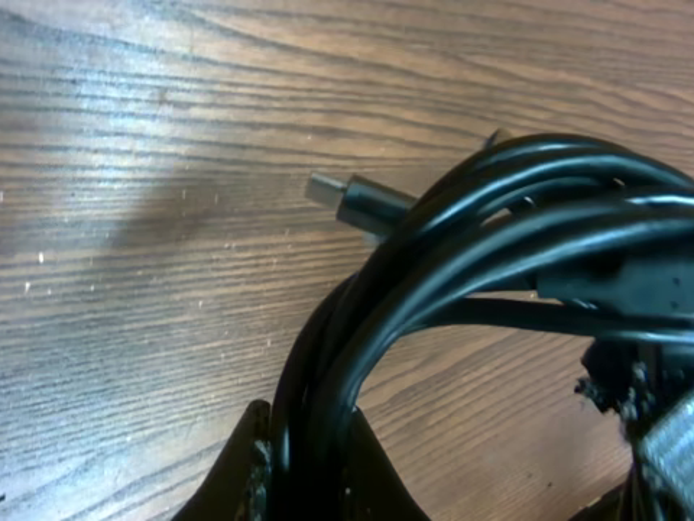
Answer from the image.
camera range to the point at x=610, y=455 ... 0.458 m
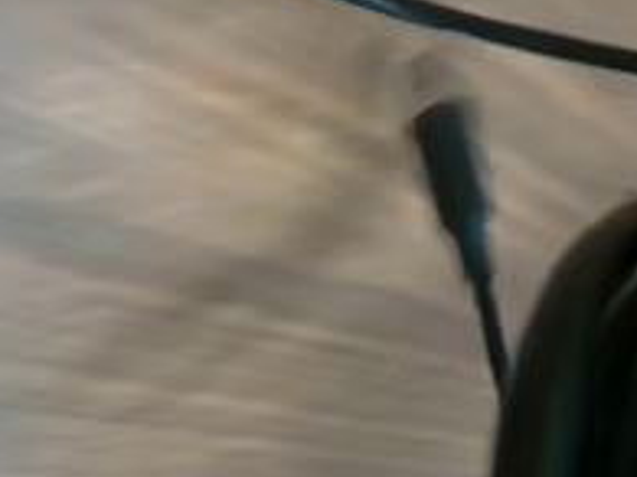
camera range to the point at x=360, y=246 ... 0.256 m
